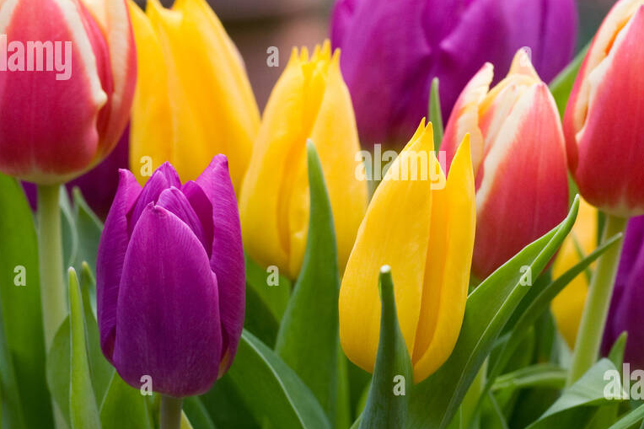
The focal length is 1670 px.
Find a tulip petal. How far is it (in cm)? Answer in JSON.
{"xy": [389, 251], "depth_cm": 51.4}
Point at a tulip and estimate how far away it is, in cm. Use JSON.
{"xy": [414, 256], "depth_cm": 51.4}
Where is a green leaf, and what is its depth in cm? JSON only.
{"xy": [20, 343], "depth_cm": 61.4}
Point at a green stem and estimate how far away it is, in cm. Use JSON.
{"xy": [53, 294], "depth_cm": 59.5}
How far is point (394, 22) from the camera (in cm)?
60.8
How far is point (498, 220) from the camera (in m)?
0.553
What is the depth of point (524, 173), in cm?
54.6
